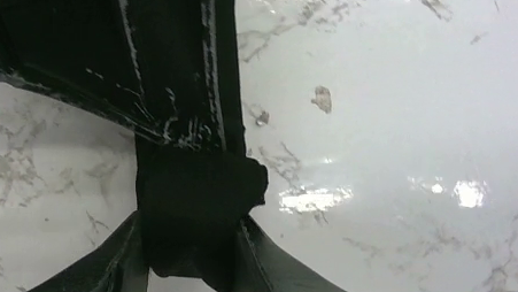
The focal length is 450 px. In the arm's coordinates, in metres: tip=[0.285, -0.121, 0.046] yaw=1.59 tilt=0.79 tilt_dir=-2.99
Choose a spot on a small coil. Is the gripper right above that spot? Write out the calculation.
Small coil: pixel (196, 199)
Going straight down, the gripper lands at: (188, 220)
Error right in the picture ≈ 0.004 m
Error up in the picture ≈ 0.010 m
Picture right, in the arm's axes = (cos(yaw), sin(yaw)) = (cos(1.59), sin(1.59)) = (-0.019, 1.000)
Picture up, in the arm's axes = (-sin(yaw), cos(yaw)) = (-1.000, -0.019)
Move = error right × picture right + error up × picture up = 0.004 × (-0.019, 1.000) + 0.010 × (-1.000, -0.019) = (-0.010, 0.004) m
Goal = tip + move = (0.285, -0.121) + (-0.010, 0.004) = (0.275, -0.117) m
Distance to move = √((-0.010)² + 0.004²) = 0.011 m
Lined up (within 0.02 m)? 0.011 < 0.02, so yes
